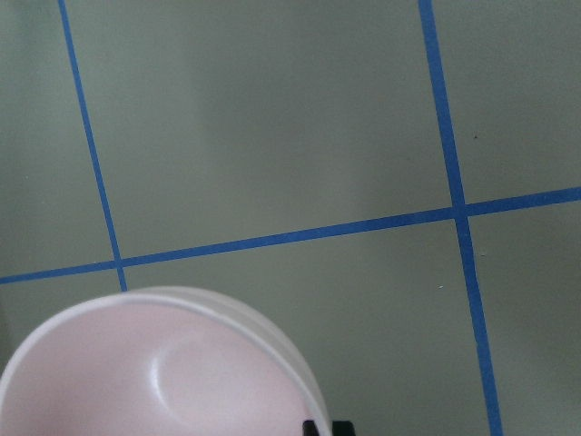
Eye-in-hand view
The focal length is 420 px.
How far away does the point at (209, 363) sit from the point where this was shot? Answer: 19.9 centimetres
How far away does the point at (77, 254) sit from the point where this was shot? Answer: 53.9 centimetres
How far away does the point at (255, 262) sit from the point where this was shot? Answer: 43.1 centimetres
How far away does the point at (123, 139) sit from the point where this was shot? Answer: 48.5 centimetres
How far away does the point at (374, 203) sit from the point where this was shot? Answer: 37.4 centimetres
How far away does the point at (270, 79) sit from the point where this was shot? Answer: 40.1 centimetres
